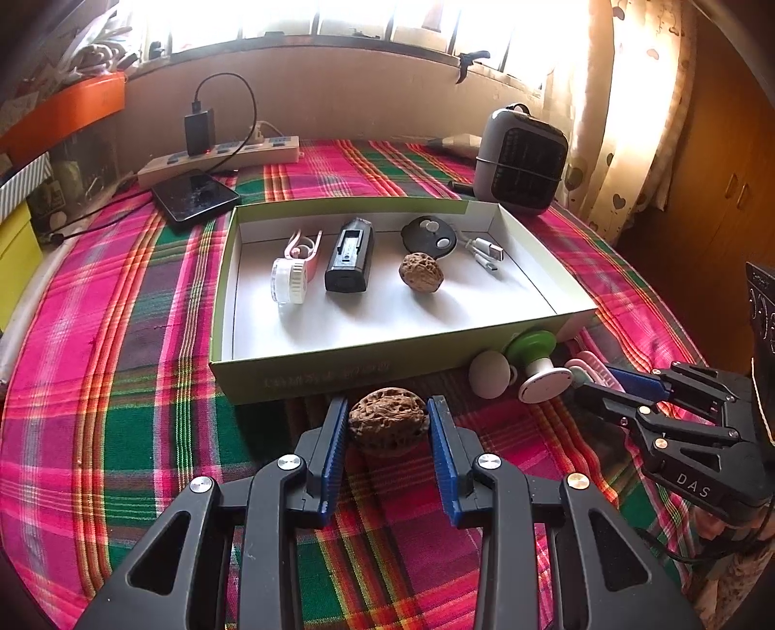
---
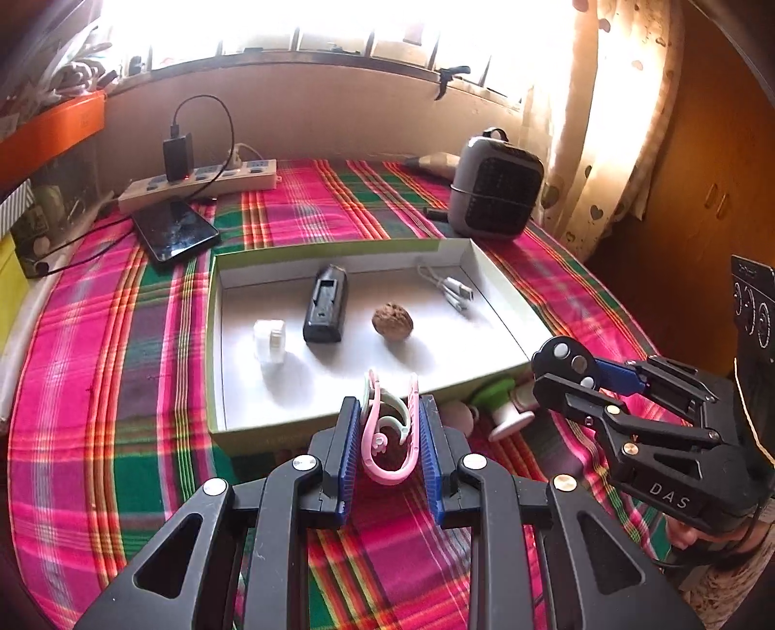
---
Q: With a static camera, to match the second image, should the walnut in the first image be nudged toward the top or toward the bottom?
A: toward the top
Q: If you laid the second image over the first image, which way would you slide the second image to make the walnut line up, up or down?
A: down
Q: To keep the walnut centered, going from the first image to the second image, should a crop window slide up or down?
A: up
